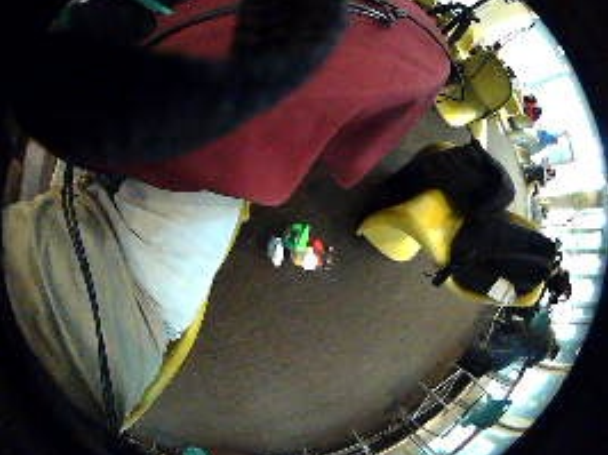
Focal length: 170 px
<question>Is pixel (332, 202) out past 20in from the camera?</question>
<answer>Yes</answer>
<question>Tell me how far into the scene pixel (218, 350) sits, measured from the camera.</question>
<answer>Looks like 32.9in.</answer>
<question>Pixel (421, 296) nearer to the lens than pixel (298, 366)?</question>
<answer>No</answer>
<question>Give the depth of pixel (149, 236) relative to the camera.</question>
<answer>That's 7.6in.</answer>
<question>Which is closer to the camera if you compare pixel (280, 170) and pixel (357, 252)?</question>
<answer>Pixel (280, 170) is closer to the camera.</answer>
